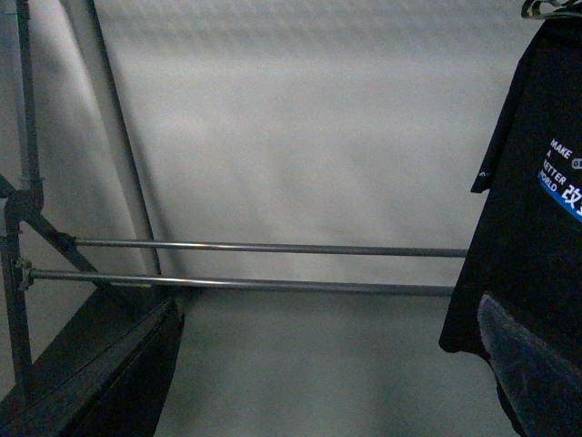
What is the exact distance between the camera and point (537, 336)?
3.06 inches

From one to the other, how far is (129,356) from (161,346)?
1.2cm

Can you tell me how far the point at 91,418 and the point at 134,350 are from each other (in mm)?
15

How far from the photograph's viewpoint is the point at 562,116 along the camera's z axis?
1.849ft

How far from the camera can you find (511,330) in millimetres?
85

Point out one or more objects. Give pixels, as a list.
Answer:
- T-shirt (536, 237)

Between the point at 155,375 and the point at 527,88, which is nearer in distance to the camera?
the point at 155,375

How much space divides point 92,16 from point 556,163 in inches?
51.51

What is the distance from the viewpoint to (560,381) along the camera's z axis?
0.072 meters

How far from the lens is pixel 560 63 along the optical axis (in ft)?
1.841

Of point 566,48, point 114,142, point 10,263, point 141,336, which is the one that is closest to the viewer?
point 141,336

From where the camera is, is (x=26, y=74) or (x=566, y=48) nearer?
(x=566, y=48)

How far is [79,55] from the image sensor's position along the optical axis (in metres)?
1.102

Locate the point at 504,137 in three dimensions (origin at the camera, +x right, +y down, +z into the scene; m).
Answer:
(0.401, -0.160, 0.677)

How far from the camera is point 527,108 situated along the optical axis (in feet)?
2.039

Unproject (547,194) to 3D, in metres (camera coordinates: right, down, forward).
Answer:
(0.438, -0.049, 0.613)

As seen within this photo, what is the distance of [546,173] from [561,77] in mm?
149

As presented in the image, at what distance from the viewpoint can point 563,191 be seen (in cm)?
57.3
